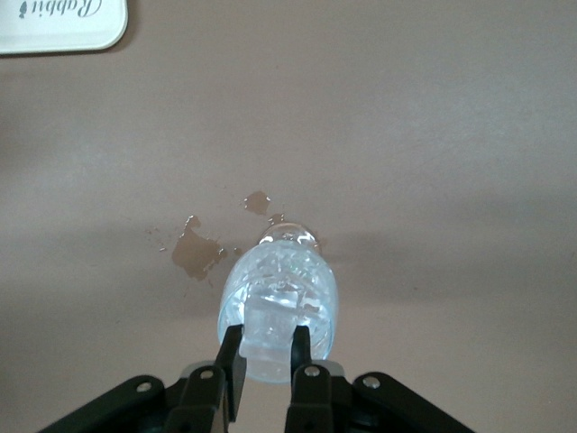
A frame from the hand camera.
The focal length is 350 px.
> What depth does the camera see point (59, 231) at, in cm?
39.0 centimetres
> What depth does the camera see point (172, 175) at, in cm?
37.7 centimetres
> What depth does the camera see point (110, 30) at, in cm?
35.5 centimetres
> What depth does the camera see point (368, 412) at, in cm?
10.2 centimetres
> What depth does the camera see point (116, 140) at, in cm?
37.5 centimetres
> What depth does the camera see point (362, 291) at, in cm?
38.5 centimetres
